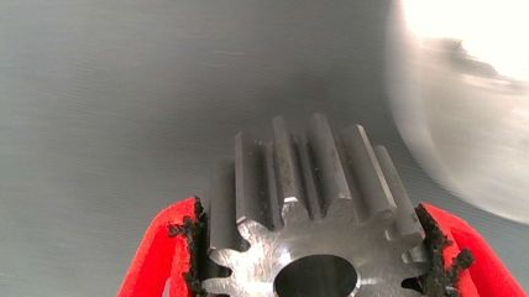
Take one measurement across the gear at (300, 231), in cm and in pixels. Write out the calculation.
True size ≈ 3.6 cm
Opposite edges: (209, 229), (423, 236)
Apparent size = √((423 - 209)² + (236 - 229)²) = 214 px
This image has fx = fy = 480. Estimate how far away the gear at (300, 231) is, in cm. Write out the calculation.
Distance from the camera = focal length × true size / apparent size = 480 × 3.6 / 214 = 8.1 cm
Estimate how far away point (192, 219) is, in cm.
8.5
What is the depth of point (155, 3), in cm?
12.5
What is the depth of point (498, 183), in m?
0.156
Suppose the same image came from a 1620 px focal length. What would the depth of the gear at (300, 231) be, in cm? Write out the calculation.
Distance from the camera = focal length × true size / apparent size = 1620 × 3.6 / 214 = 27.3 cm
